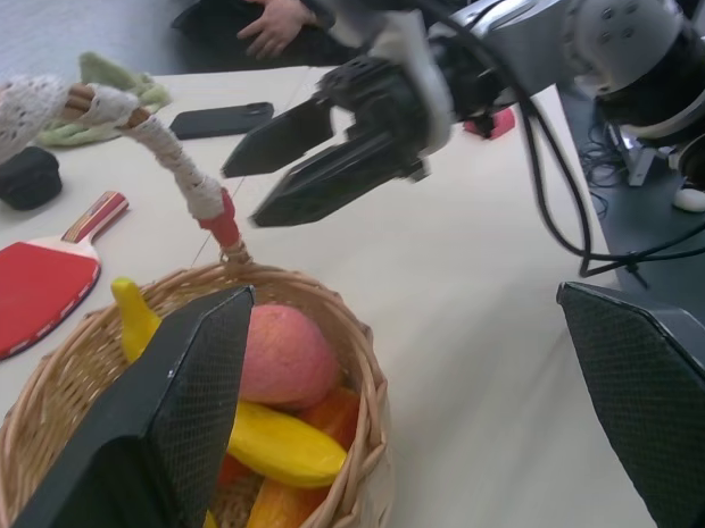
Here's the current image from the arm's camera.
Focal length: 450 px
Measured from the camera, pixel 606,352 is 0.08 m away.
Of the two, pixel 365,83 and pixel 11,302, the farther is pixel 11,302.
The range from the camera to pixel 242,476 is 0.27 m.
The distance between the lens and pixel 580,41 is 0.23 m.
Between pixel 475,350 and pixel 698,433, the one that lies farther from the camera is pixel 475,350.
